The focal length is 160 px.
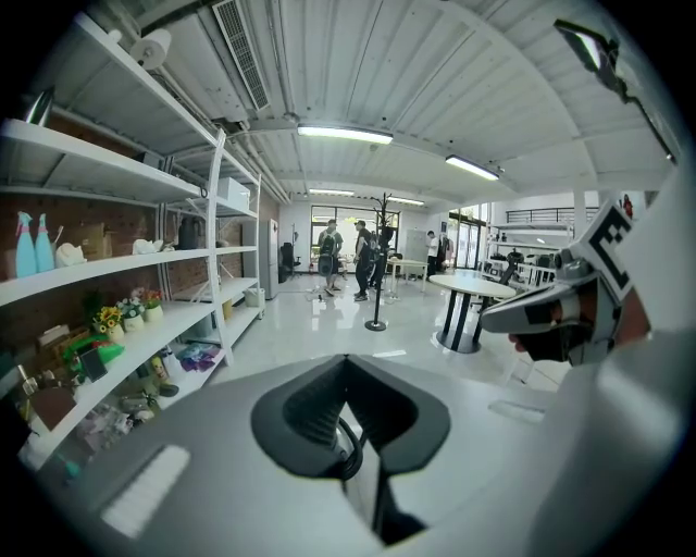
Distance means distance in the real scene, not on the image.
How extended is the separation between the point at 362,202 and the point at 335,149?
274.1 cm

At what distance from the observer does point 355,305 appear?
295.8 cm

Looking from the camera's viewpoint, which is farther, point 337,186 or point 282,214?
point 282,214

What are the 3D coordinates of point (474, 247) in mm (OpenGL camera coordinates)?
(4452, 1203, -4920)

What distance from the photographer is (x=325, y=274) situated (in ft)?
10.903

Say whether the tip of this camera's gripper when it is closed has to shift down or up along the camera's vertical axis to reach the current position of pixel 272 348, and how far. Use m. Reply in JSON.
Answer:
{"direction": "down", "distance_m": 0.626}

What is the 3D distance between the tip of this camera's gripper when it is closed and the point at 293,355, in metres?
1.592

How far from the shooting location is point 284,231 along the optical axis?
519.8 centimetres

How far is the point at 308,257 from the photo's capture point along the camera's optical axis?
17.845 feet

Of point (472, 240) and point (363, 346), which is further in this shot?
point (472, 240)

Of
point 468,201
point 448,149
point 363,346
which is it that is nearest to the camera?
point 363,346

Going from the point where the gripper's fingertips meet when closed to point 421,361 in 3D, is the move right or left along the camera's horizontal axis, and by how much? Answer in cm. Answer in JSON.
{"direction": "right", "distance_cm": 70.0}

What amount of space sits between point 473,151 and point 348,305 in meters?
3.532

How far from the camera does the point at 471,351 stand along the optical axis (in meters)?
1.500

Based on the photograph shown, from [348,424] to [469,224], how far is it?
644.9 centimetres

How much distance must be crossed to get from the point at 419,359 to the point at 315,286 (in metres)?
3.076

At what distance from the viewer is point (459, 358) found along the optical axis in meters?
1.434

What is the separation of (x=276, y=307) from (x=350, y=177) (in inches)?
135.00

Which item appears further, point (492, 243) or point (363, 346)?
point (492, 243)

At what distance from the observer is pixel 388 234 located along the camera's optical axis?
1.932 meters

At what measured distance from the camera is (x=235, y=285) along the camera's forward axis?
1608mm

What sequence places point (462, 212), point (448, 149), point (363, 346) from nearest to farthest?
point (363, 346), point (448, 149), point (462, 212)

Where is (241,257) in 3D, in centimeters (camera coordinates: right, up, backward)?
(-193.4, 44.5, -269.9)

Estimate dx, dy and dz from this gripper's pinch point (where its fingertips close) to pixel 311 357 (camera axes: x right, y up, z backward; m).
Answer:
(-0.349, -0.658, -1.339)

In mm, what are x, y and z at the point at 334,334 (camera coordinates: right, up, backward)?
(-162, -632, -1910)

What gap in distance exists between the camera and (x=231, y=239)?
2.310 metres

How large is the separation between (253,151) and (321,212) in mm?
3353
